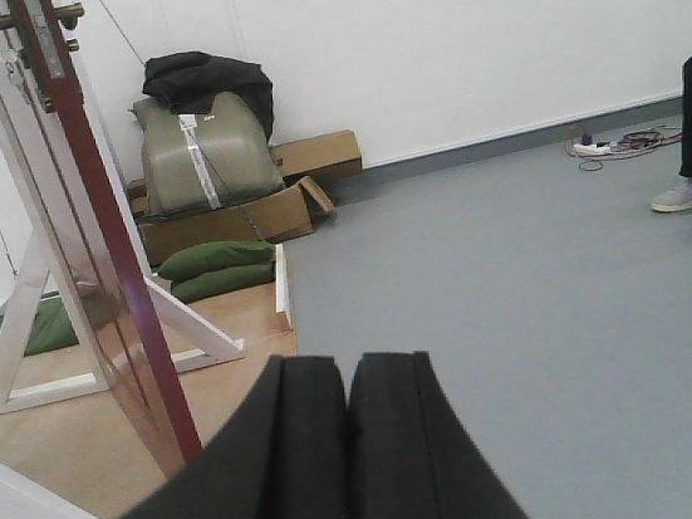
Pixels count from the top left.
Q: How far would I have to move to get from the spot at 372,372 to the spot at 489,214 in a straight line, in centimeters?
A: approximately 276 cm
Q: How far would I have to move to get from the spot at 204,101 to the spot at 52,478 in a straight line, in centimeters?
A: approximately 192 cm
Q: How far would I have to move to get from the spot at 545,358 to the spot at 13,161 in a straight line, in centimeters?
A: approximately 155 cm
